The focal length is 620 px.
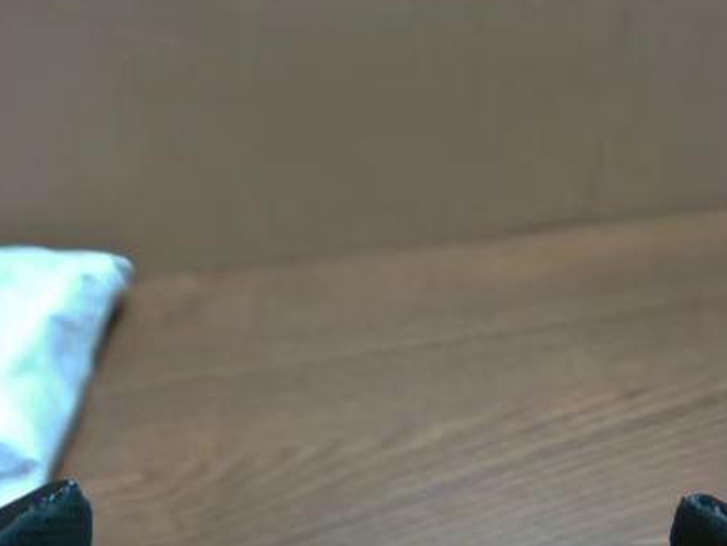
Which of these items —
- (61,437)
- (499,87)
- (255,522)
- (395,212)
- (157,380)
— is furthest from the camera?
(395,212)

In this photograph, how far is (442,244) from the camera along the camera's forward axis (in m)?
0.661

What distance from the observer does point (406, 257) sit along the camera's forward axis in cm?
64.0

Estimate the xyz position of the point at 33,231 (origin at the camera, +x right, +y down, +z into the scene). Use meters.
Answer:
(-0.302, -0.038, 0.572)

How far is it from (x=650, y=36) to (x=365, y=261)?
13.89 inches

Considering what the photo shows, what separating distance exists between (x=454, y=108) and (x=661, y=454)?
13.90 inches

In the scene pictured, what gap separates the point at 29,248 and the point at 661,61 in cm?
61.5

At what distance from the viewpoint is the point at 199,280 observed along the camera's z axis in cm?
61.4

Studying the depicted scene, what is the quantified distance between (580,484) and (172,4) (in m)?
0.466

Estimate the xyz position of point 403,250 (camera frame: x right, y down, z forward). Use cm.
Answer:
(4.3, -2.3, 65.2)

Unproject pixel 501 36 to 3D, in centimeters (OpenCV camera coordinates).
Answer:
(12.5, -21.3, 55.9)

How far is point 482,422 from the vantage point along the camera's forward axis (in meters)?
0.440

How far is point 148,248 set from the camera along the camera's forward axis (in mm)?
604

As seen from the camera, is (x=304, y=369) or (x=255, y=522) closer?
(x=255, y=522)

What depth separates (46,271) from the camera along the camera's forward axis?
49.5 centimetres

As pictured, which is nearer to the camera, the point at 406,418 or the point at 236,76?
the point at 406,418

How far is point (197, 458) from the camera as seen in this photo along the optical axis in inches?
16.57

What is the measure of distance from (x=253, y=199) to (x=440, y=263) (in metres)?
0.196

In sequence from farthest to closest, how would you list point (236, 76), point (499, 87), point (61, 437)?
point (499, 87) → point (236, 76) → point (61, 437)

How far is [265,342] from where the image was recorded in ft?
1.730

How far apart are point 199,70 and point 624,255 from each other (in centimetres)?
44.8

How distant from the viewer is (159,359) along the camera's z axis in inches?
20.18

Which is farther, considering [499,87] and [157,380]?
[499,87]
